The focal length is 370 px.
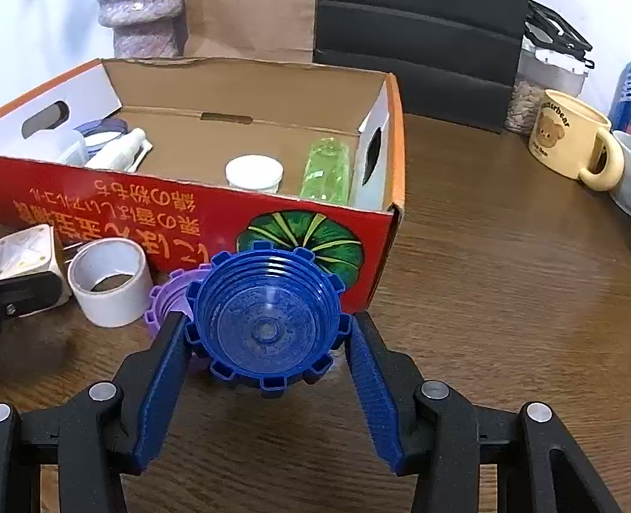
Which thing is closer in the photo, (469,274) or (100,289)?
(100,289)

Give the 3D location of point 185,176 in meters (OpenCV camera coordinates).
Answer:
(-0.104, -0.063, 0.278)

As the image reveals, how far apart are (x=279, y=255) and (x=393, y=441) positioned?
7.7cm

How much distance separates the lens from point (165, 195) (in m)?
0.156

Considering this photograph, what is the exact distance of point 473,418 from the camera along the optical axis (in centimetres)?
7.1

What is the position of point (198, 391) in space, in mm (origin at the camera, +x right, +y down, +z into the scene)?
(-51, 62, 155)

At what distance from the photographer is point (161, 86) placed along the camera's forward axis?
13.70 inches

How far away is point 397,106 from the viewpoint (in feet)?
0.779

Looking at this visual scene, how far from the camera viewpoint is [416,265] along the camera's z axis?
22.9 cm

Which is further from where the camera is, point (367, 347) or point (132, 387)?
point (367, 347)

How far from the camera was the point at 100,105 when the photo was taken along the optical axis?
33.5 cm

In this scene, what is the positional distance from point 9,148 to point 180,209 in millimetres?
224

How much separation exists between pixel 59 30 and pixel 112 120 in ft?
1.590

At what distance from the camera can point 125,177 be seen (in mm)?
153

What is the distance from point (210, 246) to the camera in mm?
176

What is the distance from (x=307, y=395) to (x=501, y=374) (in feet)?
0.337

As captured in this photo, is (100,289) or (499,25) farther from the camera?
(499,25)

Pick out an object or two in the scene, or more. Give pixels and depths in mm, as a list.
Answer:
- purple lid (169, 296): 167 mm
- blue ribbed lid (269, 326): 124 mm
- box (166, 217): 167 mm
- yellow mug (571, 139): 325 mm
